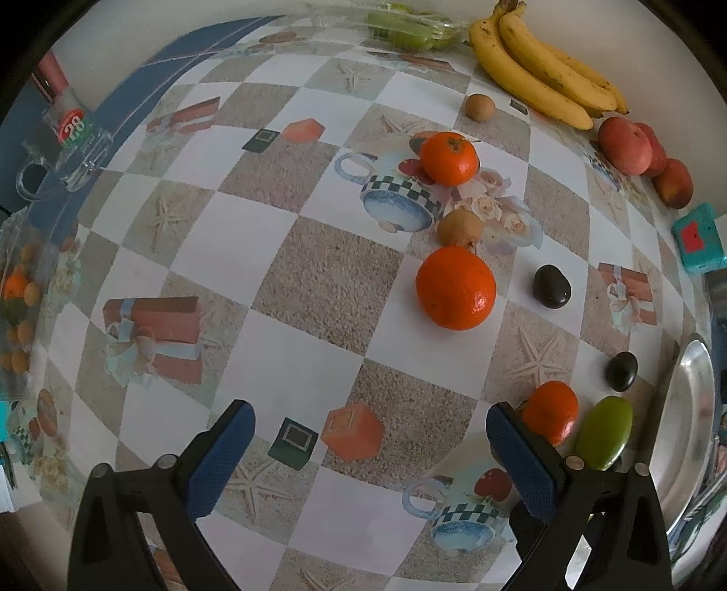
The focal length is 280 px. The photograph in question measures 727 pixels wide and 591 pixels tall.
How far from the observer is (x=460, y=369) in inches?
5.62

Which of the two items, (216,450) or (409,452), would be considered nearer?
(216,450)

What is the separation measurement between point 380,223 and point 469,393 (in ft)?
0.355

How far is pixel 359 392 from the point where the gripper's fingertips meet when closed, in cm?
0.9

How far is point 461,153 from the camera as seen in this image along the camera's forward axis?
0.447ft

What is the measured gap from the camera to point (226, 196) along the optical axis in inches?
6.07

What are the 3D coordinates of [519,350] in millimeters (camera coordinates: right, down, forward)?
(89, 18, 147)

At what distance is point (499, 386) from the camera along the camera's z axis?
0.143m

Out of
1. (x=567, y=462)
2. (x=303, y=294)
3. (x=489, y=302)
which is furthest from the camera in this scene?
(x=303, y=294)

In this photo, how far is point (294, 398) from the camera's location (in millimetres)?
135

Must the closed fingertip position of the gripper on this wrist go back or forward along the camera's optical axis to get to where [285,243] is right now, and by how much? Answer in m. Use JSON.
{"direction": "forward", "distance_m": 0.020}

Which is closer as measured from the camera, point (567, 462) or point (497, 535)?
point (567, 462)

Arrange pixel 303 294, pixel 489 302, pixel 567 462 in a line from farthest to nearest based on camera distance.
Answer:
pixel 303 294, pixel 489 302, pixel 567 462

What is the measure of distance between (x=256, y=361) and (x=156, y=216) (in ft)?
0.444

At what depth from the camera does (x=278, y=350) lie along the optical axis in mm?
139

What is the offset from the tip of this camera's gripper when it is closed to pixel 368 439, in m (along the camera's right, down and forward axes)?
(0.000, 0.026, 0.003)

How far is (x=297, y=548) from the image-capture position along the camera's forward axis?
118mm

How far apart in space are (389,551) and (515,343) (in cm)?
14.4

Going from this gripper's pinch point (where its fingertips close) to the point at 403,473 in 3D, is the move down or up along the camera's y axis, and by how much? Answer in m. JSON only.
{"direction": "down", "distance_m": 0.046}

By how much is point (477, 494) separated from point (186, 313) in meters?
0.200

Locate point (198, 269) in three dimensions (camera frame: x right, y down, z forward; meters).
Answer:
(-0.102, -0.030, 0.144)

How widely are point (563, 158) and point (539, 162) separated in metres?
0.042

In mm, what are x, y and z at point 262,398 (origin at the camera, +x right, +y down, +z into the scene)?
(-55, 41, 134)

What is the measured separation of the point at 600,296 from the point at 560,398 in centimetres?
10.7

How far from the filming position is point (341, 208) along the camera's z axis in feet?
0.513

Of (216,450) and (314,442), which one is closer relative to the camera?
(216,450)

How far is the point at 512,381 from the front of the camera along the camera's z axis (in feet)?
0.471
